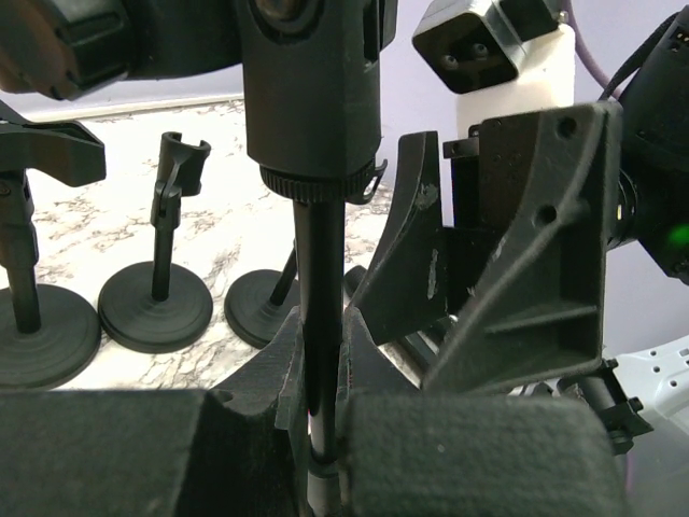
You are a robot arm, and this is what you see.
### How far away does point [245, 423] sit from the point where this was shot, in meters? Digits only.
0.044

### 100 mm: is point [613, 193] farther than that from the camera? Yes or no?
Yes.

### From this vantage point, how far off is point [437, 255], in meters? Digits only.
0.219

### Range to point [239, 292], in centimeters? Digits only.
49.1

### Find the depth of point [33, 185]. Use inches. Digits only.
19.3

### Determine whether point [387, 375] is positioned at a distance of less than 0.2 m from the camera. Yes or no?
Yes.

